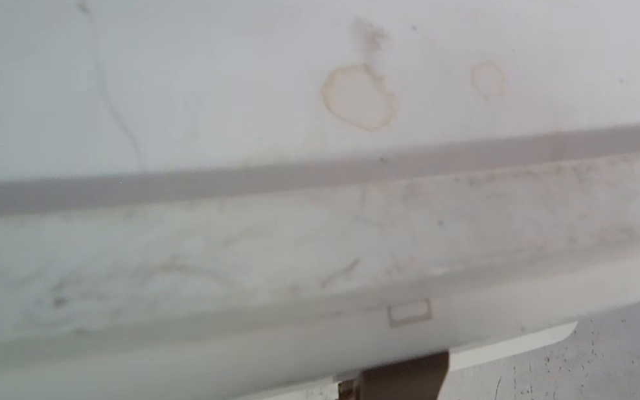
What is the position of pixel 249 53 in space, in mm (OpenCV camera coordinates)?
(-13, -27, 91)

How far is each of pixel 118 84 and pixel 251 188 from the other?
0.098 feet

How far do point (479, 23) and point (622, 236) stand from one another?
0.055 meters

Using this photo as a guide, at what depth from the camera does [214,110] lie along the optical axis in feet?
0.283

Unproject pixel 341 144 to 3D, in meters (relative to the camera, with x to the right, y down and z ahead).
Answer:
(0.005, -0.010, 0.085)

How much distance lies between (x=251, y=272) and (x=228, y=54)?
0.143ft

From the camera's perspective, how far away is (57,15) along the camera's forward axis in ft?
0.304

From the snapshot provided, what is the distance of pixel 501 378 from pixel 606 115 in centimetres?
25.5

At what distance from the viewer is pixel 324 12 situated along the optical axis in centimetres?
9.5

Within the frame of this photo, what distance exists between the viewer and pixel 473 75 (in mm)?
90

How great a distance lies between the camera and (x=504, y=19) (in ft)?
0.312

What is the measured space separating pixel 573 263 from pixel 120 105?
0.084 meters

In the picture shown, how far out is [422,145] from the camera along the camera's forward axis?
0.277 ft

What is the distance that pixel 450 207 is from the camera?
6.9 cm

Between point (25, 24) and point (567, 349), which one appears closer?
point (25, 24)

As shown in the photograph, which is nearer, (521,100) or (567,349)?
(521,100)

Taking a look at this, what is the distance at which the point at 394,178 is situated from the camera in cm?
8.2

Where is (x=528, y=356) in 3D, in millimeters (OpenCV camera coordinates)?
(151, 108, 295)

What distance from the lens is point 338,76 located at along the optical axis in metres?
0.090

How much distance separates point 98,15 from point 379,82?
53mm
